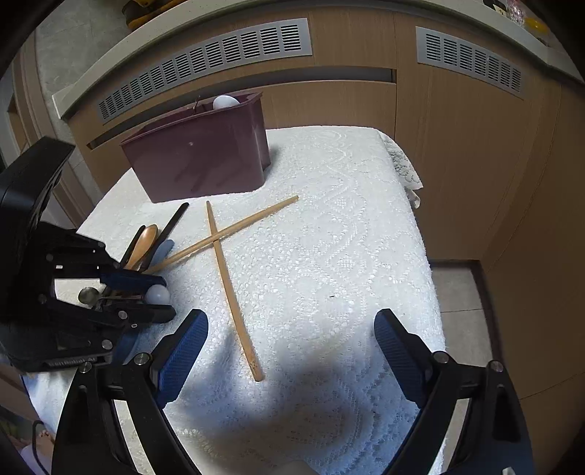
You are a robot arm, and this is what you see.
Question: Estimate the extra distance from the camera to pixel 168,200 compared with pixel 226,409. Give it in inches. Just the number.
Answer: 6.6

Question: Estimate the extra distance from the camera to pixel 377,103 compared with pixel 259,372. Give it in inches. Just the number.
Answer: 8.4

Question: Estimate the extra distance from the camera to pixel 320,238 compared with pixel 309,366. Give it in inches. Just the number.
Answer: 2.7

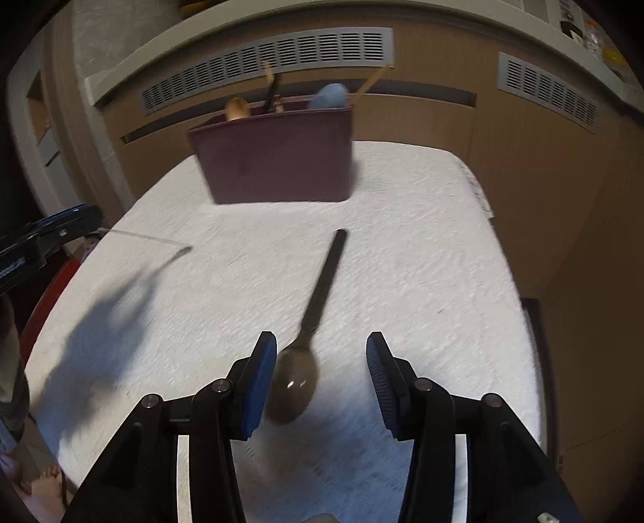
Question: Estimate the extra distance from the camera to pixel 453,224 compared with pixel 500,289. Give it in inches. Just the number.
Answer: 2.4

